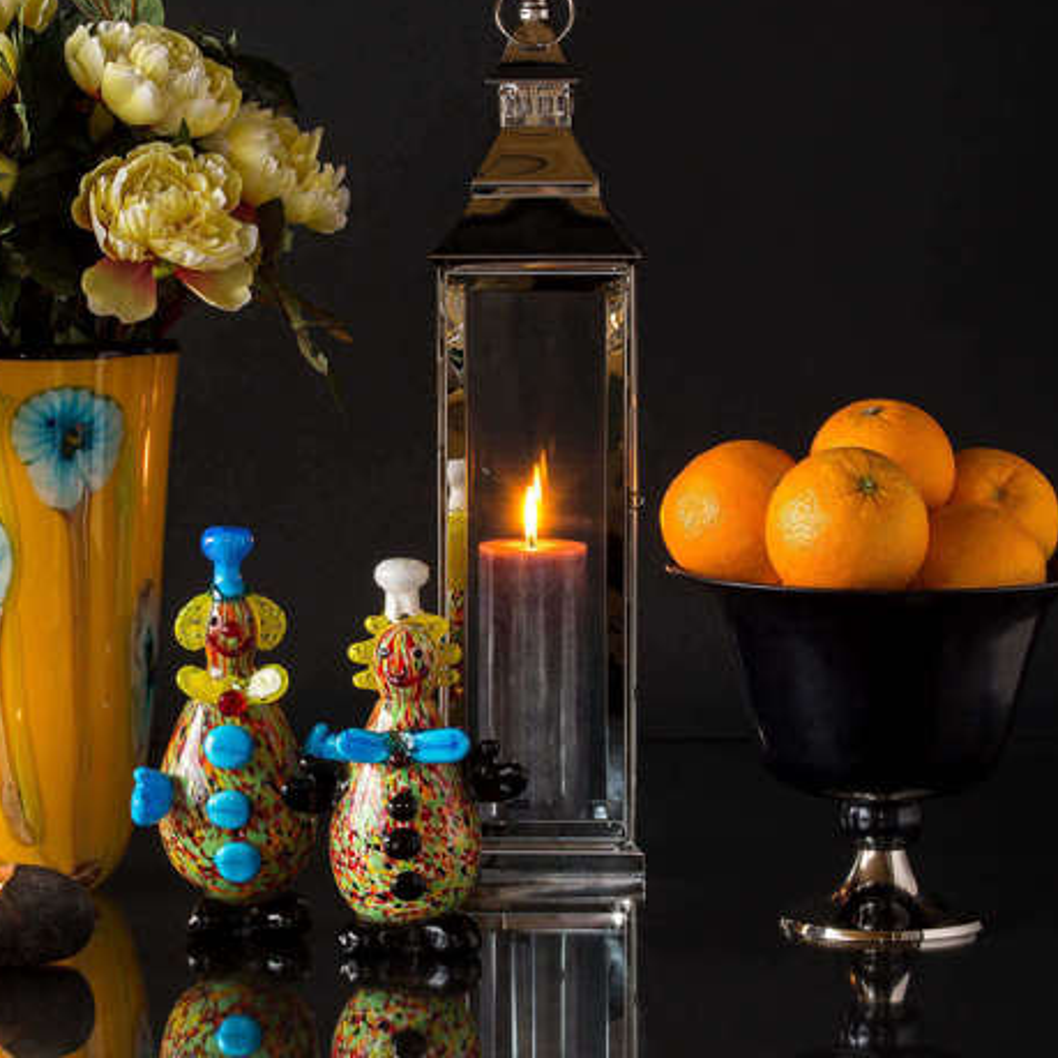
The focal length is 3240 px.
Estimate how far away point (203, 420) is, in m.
2.11
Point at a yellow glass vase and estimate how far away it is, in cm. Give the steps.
Position in the image: (24, 591)
Edge pixels: (24, 356), (24, 858)
Size in the image = 858 − 356 = 502 px
Real size ≈ 27.0 cm
Distance from the camera = focal length × real size / size in the image = 3240 × 27.0 / 502 = 174.3 cm
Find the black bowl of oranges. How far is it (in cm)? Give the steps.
Position in the image: (874, 630)
Edge pixels: (856, 404), (902, 948)
Size in the image = √((902 − 856)² + (948 − 404)²) = 546 px
Real size ≈ 27.5 cm
Distance from the camera = focal length × real size / size in the image = 3240 × 27.5 / 546 = 163.2 cm
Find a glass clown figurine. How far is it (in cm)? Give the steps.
Position in the image: (231, 761)
Edge pixels: (222, 526), (236, 932)
Size in the image = √((236 − 222)² + (932 − 526)²) = 406 px
Real size ≈ 21.1 cm
Distance from the camera = focal length × real size / size in the image = 3240 × 21.1 / 406 = 168.4 cm
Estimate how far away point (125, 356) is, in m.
1.74
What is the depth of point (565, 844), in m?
1.75
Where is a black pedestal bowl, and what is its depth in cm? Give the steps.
Position in the image: (886, 724)
Edge pixels: (867, 946), (895, 595)
Size in the image = √((895 − 867)² + (946 − 595)²) = 352 px
Real size ≈ 17.7 cm
Distance from the camera = focal length × real size / size in the image = 3240 × 17.7 / 352 = 162.9 cm
